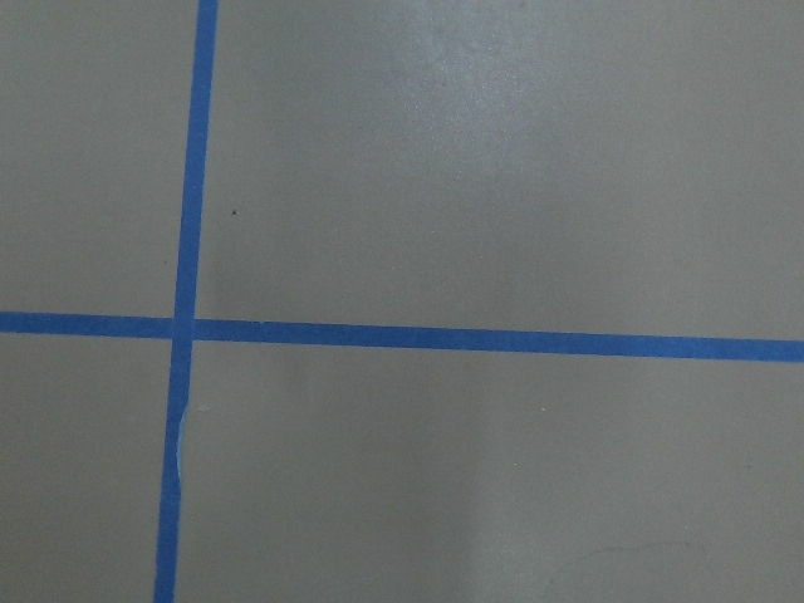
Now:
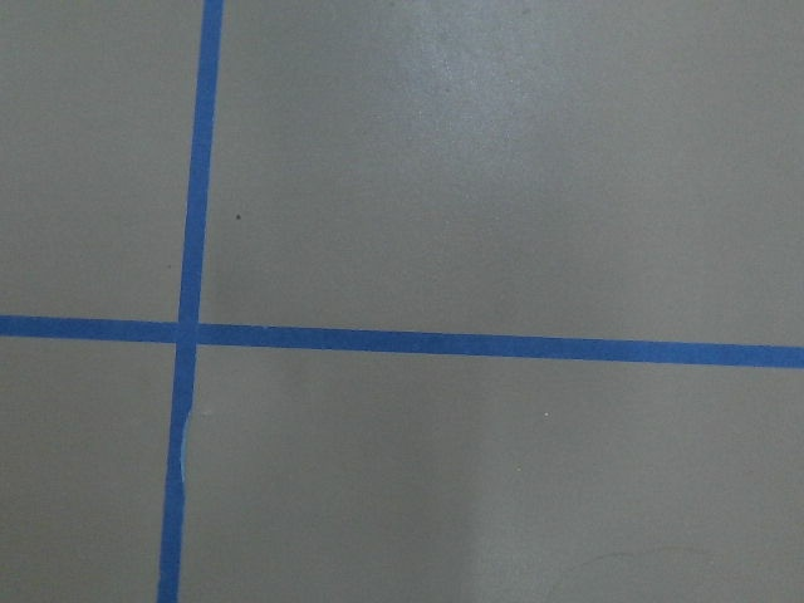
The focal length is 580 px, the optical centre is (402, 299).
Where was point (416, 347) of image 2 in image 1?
[413, 342]
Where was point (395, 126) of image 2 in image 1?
[391, 120]
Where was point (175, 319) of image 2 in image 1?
[171, 315]
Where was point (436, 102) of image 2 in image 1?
[432, 96]
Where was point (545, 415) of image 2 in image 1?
[542, 410]
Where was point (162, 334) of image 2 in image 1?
[158, 330]
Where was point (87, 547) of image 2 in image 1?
[83, 543]
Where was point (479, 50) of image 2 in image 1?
[475, 44]
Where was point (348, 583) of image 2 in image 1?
[345, 579]
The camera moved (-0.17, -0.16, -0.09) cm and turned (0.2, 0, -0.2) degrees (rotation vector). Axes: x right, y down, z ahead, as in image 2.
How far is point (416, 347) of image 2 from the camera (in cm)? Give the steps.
Same point in image 1: (413, 342)
Lens distortion: small
Without the rotation = (413, 342) rotated by (-0.2, 0, 0.2) degrees = (413, 344)
Parallax in x = 413 - 416 = -3 px, too small to triangulate
Depth by eye ~ 28.0 cm
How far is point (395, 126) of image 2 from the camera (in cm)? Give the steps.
Same point in image 1: (391, 120)
Lens distortion: small
Without the rotation = (391, 120) rotated by (-0.2, 0, 0.2) degrees = (392, 122)
Parallax in y = 122 - 126 = -4 px, too small to triangulate
Depth by eye ~ 28.7 cm
